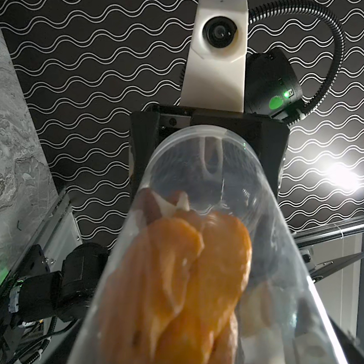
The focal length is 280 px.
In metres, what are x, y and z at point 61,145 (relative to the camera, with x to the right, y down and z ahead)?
(-0.280, -0.086, 0.699)

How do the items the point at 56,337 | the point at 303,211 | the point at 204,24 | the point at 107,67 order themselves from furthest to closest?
the point at 303,211 > the point at 107,67 > the point at 204,24 > the point at 56,337

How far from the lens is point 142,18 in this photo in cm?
60.1

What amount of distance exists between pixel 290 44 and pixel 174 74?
28.2 cm

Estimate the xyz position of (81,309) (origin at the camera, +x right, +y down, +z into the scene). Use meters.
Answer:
(-0.149, 0.177, 0.470)

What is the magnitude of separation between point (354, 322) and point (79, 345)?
0.077m

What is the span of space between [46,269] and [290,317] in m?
0.603

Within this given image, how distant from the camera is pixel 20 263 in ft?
1.716

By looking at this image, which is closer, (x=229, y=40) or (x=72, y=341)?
(x=72, y=341)

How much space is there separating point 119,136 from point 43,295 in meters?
0.353

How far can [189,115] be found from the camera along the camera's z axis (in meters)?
0.201

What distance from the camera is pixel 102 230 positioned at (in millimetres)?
794

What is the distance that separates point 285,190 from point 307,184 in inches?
2.52

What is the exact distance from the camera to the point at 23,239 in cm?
55.4

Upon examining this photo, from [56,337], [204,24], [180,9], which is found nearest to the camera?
[56,337]

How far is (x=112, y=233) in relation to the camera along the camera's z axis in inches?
31.49

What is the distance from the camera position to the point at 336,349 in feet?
0.228

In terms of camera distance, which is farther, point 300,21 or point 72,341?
point 300,21

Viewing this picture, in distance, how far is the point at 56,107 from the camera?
2.181ft

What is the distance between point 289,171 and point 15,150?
0.630m

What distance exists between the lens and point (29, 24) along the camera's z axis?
1.964ft

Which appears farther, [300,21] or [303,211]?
[303,211]

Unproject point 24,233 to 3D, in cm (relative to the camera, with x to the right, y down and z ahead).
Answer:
(-28.3, 8.4, 56.0)
